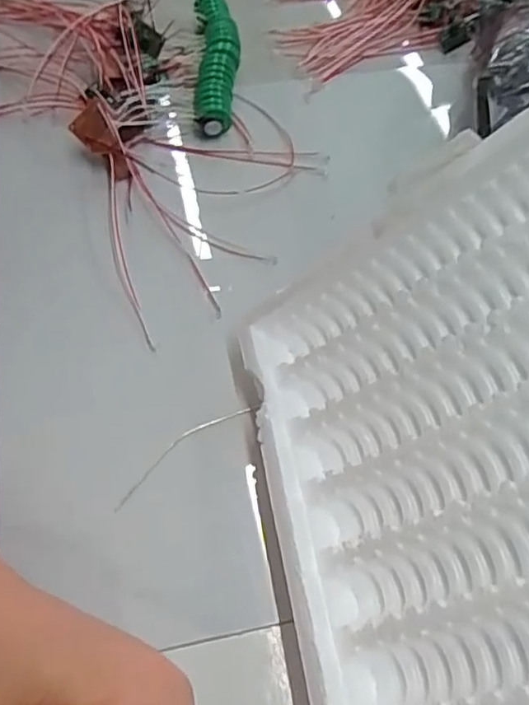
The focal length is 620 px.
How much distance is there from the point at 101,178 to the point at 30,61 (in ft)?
0.44

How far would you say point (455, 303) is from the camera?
28.9 centimetres

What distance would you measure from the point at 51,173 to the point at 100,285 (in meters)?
0.11

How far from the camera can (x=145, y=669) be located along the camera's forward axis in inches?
6.25

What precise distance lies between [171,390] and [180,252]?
0.09m

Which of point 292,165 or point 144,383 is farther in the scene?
point 292,165

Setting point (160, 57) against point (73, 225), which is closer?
point (73, 225)

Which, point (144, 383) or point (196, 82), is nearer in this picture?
point (144, 383)

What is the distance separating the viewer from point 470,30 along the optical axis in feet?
1.75

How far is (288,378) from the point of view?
33.4 cm

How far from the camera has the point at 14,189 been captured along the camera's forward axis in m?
0.45

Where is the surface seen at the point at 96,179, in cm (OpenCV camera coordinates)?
(-12.2, -12.5, 44.4)

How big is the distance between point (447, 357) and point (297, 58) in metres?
0.35

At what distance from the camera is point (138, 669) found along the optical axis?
6.23 inches

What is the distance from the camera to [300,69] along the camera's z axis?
51.3 centimetres

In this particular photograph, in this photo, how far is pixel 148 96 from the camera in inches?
18.41

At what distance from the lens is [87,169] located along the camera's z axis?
1.481 feet

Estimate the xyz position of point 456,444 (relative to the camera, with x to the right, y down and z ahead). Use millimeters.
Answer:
(79, 38, 264)

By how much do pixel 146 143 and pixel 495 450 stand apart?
32.7cm

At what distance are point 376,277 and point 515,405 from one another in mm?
102

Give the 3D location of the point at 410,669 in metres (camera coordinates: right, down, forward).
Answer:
(0.060, 0.132, 0.263)
